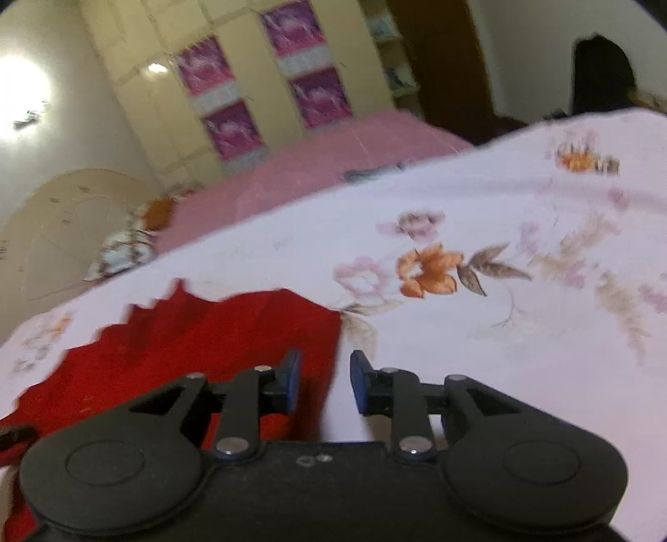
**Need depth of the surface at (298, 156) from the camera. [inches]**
58.4 inches

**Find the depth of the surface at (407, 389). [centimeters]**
8.7 centimeters

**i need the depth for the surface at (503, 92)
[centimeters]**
231.7 centimeters

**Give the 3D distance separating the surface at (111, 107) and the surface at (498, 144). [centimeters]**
271.6 centimeters

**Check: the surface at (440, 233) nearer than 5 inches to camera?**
no

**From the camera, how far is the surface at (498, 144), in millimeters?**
329 millimeters

